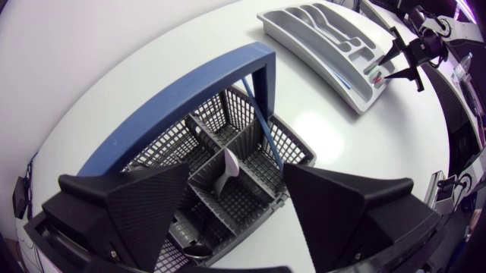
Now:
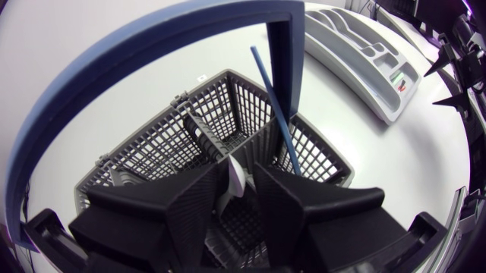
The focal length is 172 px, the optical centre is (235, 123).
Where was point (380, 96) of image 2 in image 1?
[353, 88]
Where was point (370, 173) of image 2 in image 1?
[342, 157]
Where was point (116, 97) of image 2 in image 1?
[111, 97]
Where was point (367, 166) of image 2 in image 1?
[339, 149]
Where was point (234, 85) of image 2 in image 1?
[224, 90]
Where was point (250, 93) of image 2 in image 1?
[237, 97]
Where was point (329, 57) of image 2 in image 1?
[306, 54]
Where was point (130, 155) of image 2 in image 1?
[144, 152]
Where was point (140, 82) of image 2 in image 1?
[133, 81]
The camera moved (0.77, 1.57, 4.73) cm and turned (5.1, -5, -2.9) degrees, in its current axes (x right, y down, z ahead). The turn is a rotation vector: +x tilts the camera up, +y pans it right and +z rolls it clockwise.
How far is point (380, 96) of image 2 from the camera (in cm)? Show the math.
Same point in image 1: (353, 88)
Lens distortion: too large to triangulate
Estimated depth ~ 26.0 cm
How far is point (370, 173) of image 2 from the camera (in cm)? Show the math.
Same point in image 1: (342, 157)
Lens distortion: too large to triangulate
Estimated depth ~ 19.4 cm
